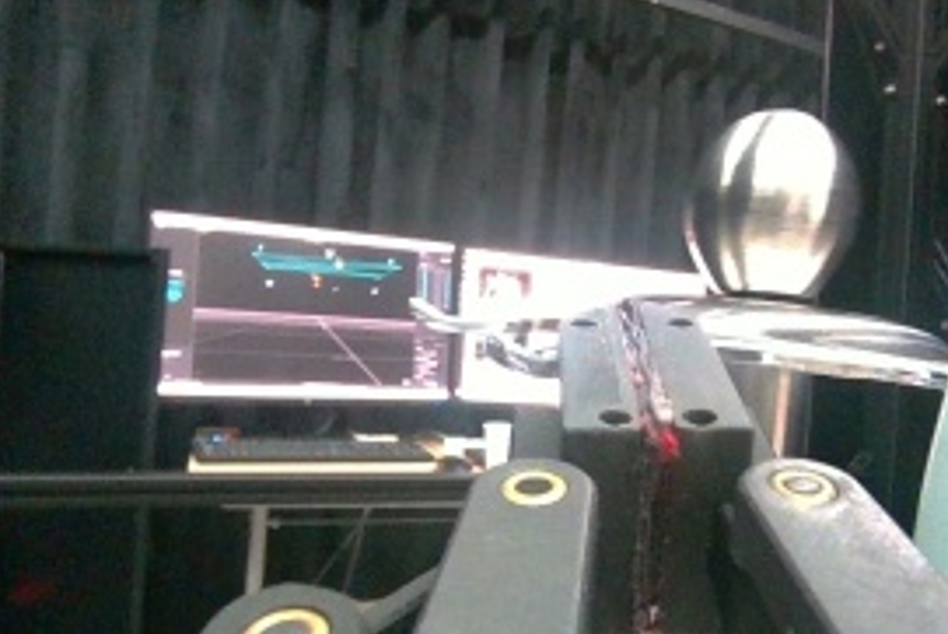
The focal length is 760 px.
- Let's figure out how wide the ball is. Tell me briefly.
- I'd estimate 29 millimetres.
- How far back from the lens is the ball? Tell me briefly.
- 137 millimetres.
